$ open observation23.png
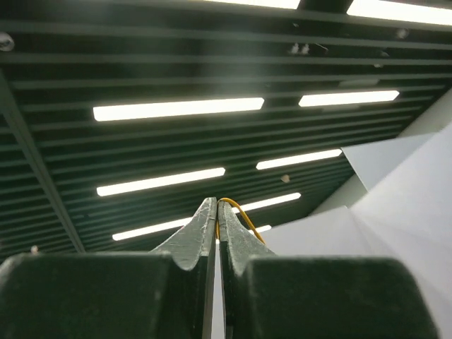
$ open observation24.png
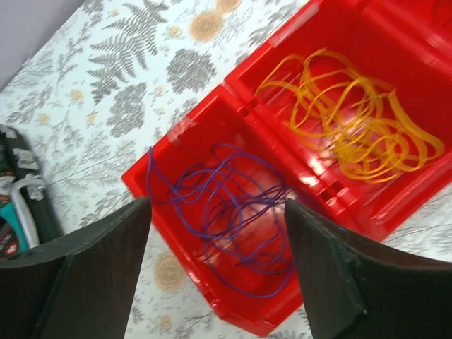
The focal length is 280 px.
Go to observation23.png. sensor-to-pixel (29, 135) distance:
5.1 feet
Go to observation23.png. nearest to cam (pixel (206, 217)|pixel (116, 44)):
pixel (206, 217)
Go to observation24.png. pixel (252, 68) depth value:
0.7 feet
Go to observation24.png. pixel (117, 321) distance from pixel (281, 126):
0.5 feet
